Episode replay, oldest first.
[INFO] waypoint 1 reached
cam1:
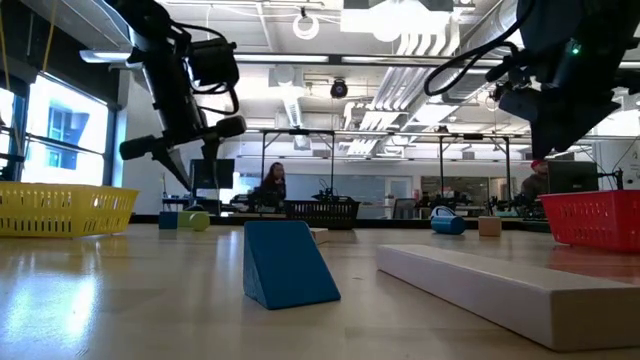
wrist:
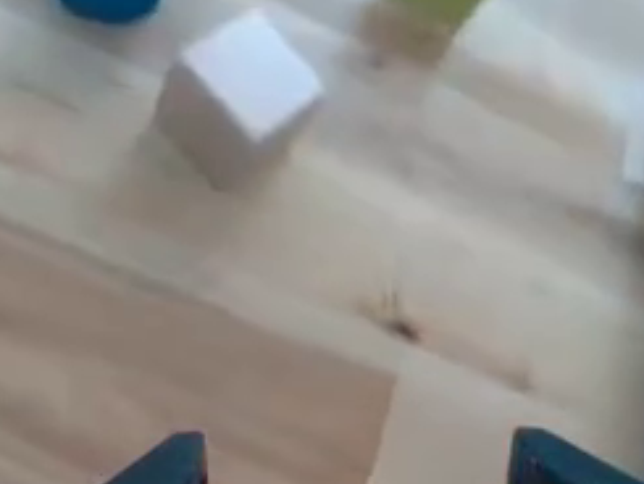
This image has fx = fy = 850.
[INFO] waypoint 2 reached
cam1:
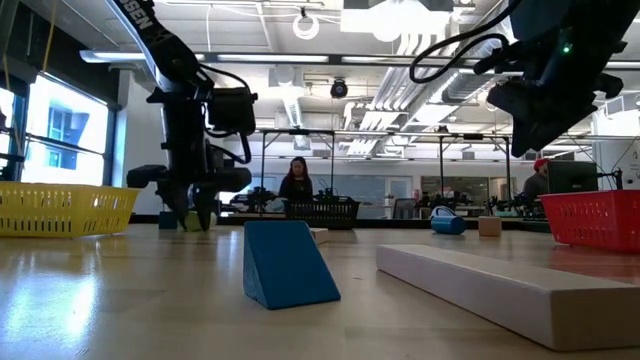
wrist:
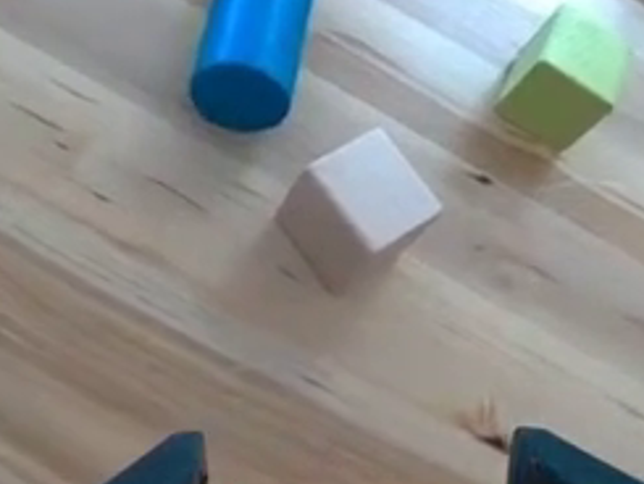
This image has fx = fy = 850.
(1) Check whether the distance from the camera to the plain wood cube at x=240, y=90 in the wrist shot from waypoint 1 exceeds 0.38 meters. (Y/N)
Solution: N
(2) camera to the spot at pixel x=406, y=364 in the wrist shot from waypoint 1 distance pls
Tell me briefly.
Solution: Roughly 0.245 meters.
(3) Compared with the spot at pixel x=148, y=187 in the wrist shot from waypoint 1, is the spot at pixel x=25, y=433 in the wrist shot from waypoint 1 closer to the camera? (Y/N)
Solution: Y
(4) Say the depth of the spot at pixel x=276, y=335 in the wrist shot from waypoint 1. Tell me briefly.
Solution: Roughly 0.234 meters from the viewpoint.
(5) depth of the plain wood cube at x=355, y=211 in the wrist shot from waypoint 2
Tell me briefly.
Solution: I'd estimate 0.232 meters.
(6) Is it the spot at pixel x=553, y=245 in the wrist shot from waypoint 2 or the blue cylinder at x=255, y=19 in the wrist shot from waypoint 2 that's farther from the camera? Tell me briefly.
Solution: The spot at pixel x=553, y=245 in the wrist shot from waypoint 2 lies farther out.
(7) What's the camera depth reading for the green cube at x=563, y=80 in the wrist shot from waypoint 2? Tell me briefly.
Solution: Maybe 0.285 meters.
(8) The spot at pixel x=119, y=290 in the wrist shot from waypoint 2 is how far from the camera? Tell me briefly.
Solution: It's roughly 0.232 meters from the lens.
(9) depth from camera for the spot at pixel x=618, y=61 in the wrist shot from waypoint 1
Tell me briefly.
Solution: About 0.324 meters.
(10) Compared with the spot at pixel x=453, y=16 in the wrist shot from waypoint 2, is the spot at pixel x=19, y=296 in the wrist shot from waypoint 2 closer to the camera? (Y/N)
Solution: Y
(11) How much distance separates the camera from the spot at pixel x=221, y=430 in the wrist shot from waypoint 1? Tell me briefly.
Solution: 0.218 meters, roughly.
